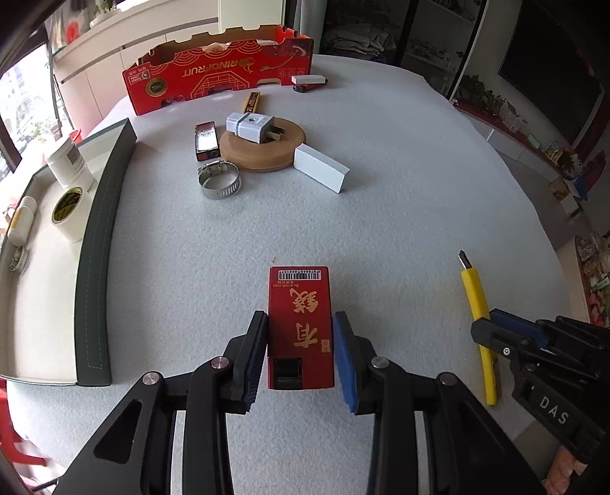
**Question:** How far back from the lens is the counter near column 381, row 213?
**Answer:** 18.6 cm

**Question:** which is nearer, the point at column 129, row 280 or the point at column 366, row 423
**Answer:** the point at column 366, row 423

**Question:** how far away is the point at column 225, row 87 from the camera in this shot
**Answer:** 27.7 cm

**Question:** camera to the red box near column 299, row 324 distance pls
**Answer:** 11.7 cm

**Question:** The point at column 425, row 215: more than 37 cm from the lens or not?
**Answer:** no

